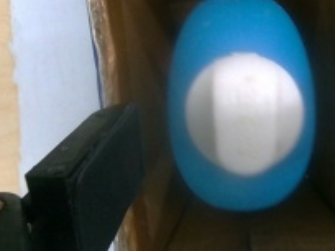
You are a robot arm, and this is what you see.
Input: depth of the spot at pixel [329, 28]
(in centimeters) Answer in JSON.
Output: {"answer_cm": 14.2}
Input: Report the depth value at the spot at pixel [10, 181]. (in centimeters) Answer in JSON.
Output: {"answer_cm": 34.3}
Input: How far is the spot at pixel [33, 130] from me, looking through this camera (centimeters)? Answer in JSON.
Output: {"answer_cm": 33.0}
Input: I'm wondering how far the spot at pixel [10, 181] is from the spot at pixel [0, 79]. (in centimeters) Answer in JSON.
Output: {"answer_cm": 8.9}
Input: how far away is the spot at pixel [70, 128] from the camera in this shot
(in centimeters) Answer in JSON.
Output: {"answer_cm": 32.2}
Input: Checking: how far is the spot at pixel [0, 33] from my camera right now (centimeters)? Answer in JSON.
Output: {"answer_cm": 33.5}
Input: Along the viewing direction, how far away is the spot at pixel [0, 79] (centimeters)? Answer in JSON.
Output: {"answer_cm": 33.8}
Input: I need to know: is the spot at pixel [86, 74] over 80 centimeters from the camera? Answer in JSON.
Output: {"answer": false}
